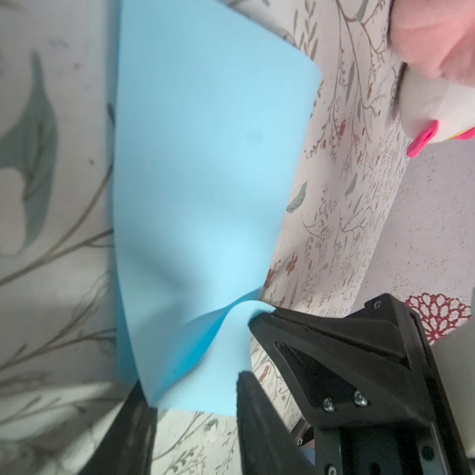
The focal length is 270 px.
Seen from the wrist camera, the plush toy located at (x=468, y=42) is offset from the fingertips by 6.7 in to the right.
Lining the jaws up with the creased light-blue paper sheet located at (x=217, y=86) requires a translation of 0.3 in to the right and 3.5 in up.
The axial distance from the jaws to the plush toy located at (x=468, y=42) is 5.3 in.
